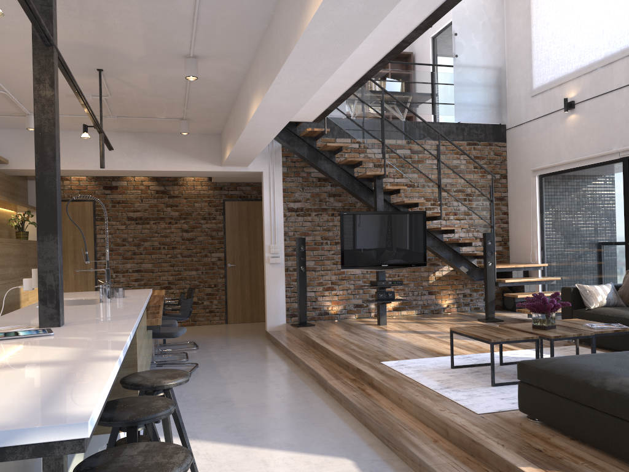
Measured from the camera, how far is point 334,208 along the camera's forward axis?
26.1 feet

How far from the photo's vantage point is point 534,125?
8.05 metres

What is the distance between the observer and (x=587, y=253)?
717cm

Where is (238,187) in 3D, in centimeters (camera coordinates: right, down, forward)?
(-130, -98, 937)

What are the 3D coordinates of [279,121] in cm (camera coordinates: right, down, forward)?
(-32, -112, 494)

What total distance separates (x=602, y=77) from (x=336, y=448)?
585 cm

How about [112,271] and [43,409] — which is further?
[112,271]

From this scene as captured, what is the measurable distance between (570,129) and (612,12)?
147cm

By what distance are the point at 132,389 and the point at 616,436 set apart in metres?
2.34

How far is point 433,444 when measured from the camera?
3193 mm

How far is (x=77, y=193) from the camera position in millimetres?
8709

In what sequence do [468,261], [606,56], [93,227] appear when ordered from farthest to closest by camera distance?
[93,227] > [468,261] > [606,56]

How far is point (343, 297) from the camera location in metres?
7.99

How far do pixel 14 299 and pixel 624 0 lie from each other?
8321mm

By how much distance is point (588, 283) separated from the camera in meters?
7.17

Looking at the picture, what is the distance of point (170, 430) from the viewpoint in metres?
2.97

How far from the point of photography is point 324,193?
7929 mm

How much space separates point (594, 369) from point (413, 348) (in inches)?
108

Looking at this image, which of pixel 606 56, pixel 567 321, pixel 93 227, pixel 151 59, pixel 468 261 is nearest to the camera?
pixel 151 59

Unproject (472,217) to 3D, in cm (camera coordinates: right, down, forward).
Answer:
(217, -37, 746)

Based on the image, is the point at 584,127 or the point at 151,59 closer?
the point at 151,59

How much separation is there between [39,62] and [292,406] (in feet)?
9.85

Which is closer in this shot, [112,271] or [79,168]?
[79,168]
